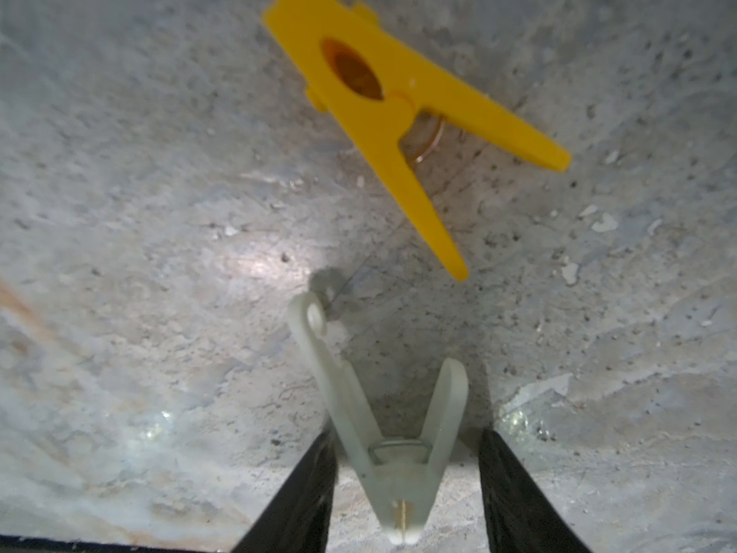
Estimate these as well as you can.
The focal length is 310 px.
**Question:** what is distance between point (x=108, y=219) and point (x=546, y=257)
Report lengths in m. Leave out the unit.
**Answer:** 0.103

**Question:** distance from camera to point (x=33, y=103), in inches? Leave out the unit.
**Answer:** 2.8

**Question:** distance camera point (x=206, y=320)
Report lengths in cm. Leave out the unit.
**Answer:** 8.6

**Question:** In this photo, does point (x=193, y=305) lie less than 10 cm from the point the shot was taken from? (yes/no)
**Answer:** yes

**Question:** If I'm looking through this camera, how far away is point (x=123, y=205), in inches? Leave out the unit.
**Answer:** 3.0

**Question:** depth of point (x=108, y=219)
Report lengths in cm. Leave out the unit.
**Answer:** 7.8

